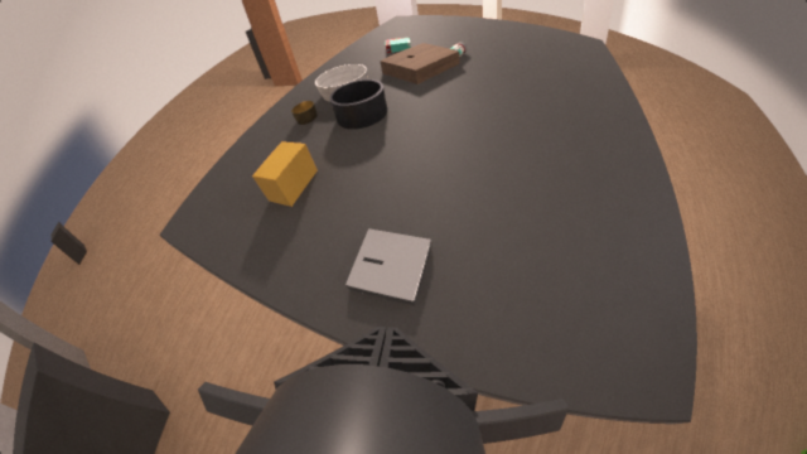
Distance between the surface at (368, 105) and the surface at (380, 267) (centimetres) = 23.8
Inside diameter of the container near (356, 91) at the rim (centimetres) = 7.4
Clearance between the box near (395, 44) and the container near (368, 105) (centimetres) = 23.1
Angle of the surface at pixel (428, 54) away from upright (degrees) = 90
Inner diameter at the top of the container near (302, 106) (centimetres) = 3.8
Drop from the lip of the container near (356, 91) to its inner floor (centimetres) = 3.7
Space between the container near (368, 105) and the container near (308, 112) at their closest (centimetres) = 3.8
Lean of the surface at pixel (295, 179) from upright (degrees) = 0
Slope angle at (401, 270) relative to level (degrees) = 0
